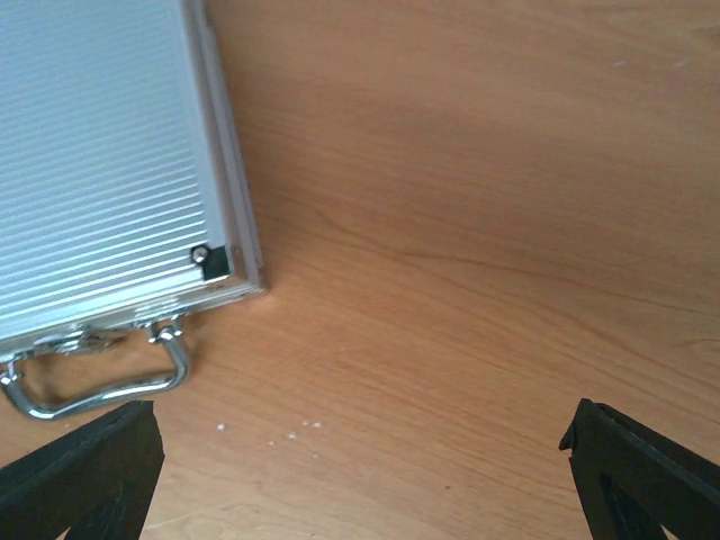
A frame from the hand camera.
Find the left/right offset of the chrome handle seen at (169, 334) relative to the tips of the gripper. -> Best guess: 4.2 inches to the left.
